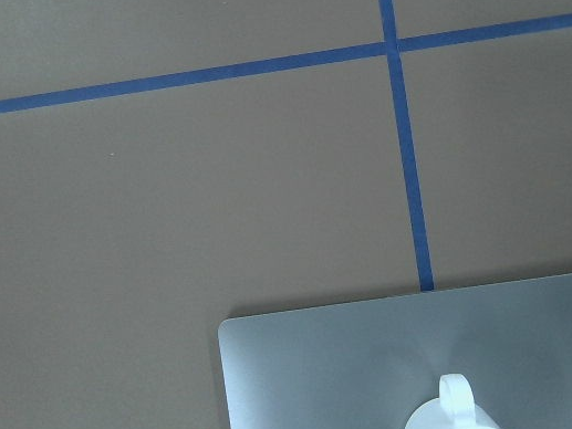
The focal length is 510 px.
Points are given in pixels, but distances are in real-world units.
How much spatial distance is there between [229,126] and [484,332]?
0.240m

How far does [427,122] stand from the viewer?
376mm

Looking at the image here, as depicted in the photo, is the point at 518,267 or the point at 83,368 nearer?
the point at 518,267

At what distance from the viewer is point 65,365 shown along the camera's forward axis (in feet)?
1.317

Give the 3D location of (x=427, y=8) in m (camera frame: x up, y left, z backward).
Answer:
(0.153, -0.105, -0.375)

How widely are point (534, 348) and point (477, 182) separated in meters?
0.125

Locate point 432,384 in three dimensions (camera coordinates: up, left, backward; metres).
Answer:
(-0.122, -0.105, -0.370)

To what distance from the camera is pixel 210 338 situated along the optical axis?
15.41 inches

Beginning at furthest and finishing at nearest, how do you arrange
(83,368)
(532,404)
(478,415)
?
1. (83,368)
2. (532,404)
3. (478,415)

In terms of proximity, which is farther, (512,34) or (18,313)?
(18,313)

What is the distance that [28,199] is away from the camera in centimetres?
40.4

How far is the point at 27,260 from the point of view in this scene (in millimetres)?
404

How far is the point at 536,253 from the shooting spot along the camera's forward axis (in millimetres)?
370

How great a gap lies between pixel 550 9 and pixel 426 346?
0.263m

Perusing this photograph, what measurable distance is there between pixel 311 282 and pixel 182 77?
184 mm

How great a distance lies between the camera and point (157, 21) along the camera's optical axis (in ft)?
1.289

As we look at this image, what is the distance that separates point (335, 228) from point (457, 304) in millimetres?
103

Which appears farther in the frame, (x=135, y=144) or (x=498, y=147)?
(x=135, y=144)

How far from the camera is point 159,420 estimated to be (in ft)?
1.296

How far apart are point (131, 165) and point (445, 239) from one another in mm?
243

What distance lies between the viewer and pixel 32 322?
404mm

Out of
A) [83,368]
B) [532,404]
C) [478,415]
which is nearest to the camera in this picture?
[478,415]

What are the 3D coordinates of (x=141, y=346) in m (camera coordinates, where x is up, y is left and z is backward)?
(-0.100, 0.110, -0.396)
